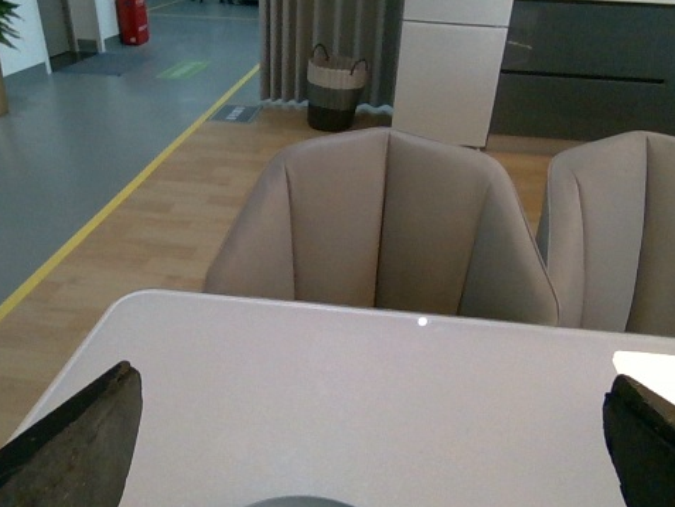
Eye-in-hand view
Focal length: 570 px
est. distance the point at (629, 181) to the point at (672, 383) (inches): 11.4
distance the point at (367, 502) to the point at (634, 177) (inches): 23.8
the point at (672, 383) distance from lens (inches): 26.0
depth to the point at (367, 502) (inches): 18.7
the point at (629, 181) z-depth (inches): 31.7
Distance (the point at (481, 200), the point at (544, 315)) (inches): 6.8
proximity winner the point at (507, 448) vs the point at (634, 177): point at (507, 448)
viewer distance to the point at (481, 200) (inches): 30.3
